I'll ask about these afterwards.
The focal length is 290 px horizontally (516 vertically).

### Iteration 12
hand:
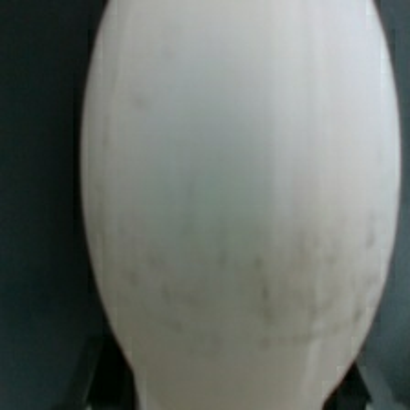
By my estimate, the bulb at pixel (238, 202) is 5.3 cm from the camera.

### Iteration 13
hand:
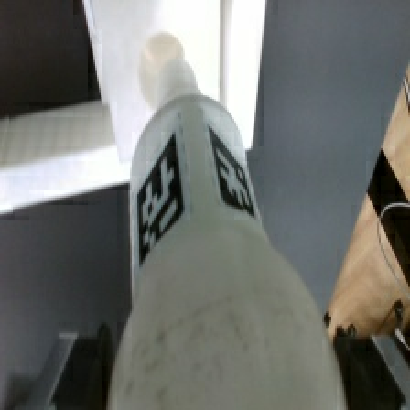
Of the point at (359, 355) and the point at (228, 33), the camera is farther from the point at (228, 33).
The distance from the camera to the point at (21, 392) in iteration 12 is 9.0 cm.
